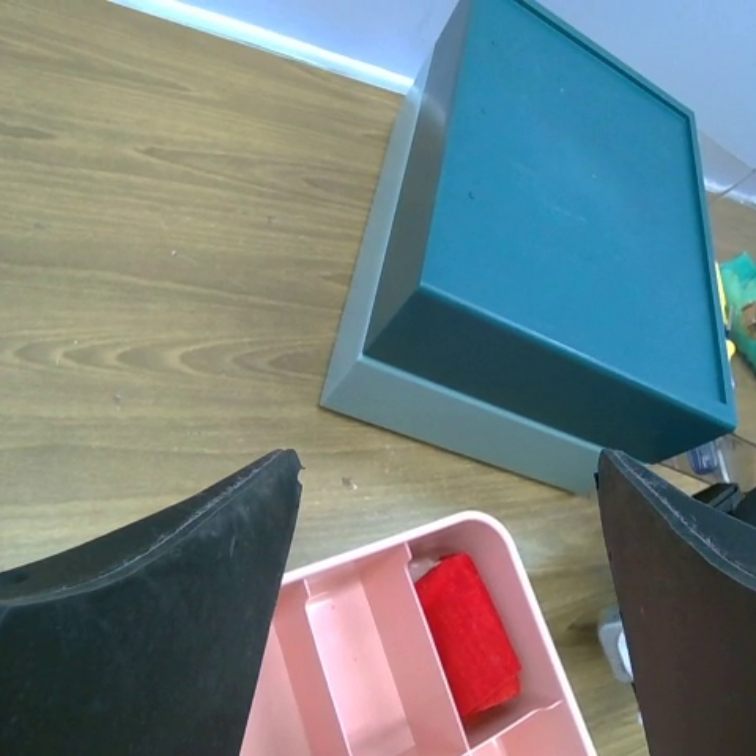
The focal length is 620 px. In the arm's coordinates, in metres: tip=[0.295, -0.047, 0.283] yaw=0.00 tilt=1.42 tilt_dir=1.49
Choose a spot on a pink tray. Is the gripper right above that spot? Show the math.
Pink tray: pixel (352, 684)
Spot straight below the gripper: (227, 622)
Offset right in the image ≈ 0.077 m
Offset up in the image ≈ -0.029 m
Image right, in the arm's axes = (cos(yaw), sin(yaw)) = (cos(0.00), sin(0.00)) = (1.000, 0.000)
Image up, in the arm's axes = (-sin(yaw), cos(yaw)) = (0.000, 1.000)
Move = offset right * image right + offset up * image up = 0.077 * (1.000, 0.000) + (-0.029) * (0.000, 1.000) = (0.077, -0.029) m
New position = tip + move = (0.295, -0.047) + (0.077, -0.029) = (0.372, -0.076) m
Length of the move = sqrt(0.077^2 + (-0.029)^2) = 0.082 m
Lined up (within 0.02 m)? 0.082 >= 0.02, so no
